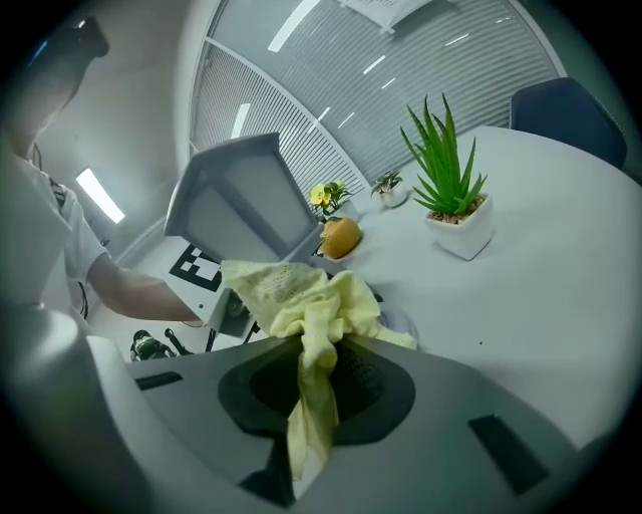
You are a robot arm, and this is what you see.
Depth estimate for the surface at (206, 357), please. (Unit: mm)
Roughly 52 mm.
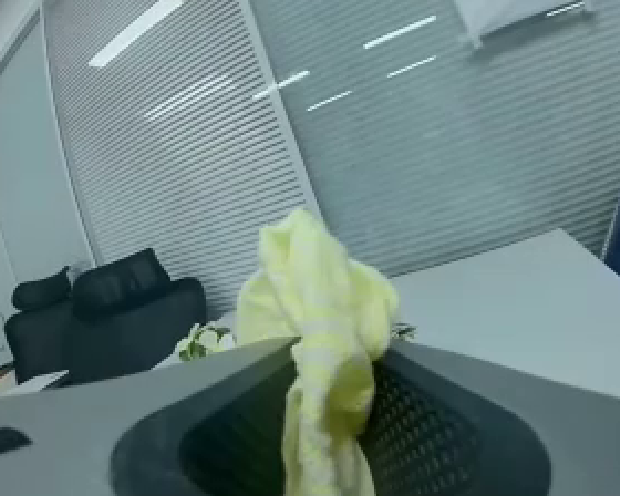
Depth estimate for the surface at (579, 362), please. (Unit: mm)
Roughly 334 mm.
